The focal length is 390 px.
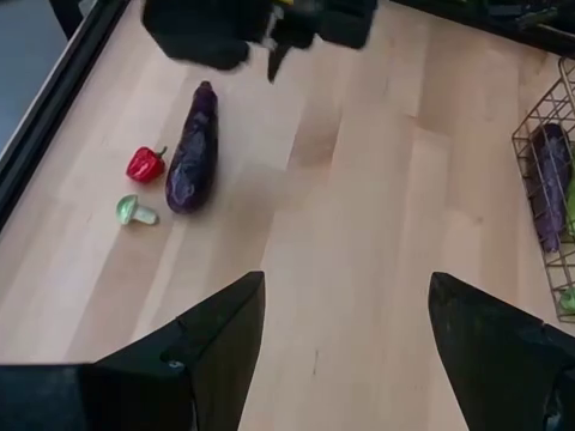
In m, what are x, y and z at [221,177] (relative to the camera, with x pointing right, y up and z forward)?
(-0.070, 0.040, 0.420)

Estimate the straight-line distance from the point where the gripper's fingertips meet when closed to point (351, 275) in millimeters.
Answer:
294

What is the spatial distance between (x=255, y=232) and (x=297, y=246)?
0.045 m

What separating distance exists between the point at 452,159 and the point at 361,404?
298 mm

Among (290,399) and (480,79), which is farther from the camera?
(480,79)

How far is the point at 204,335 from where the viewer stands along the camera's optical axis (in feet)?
0.224

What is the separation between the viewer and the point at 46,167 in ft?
1.324

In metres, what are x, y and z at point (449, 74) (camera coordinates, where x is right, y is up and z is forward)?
(0.220, 0.190, 0.509)

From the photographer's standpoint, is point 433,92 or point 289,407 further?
point 433,92

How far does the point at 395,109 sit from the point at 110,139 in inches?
13.03

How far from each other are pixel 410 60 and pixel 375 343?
37.0 cm

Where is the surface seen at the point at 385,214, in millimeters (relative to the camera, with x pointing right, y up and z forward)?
(109, 1, 425)

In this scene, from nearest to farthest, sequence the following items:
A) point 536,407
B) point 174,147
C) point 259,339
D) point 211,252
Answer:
point 536,407 → point 259,339 → point 211,252 → point 174,147

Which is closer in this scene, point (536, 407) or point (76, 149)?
point (536, 407)

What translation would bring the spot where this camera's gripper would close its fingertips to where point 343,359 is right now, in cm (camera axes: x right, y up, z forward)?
(3.5, -11.8, 25.7)

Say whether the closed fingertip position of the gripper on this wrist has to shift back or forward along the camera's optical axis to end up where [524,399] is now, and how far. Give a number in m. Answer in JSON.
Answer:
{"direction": "back", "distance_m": 0.046}

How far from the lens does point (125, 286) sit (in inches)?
14.57

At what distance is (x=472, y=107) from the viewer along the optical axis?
1.623 feet

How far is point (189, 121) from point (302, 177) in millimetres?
131

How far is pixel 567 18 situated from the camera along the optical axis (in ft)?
1.802

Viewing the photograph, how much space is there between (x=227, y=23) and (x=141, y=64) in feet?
1.012

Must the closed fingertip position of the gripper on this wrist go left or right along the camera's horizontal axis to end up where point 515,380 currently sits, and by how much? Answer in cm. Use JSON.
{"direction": "right", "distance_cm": 2.2}

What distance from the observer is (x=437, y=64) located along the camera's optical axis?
0.514 metres

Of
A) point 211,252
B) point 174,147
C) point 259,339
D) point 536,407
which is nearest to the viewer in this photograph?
point 536,407

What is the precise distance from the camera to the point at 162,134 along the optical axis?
1.414 feet

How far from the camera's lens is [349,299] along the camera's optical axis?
15.22 inches

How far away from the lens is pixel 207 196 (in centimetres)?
41.1
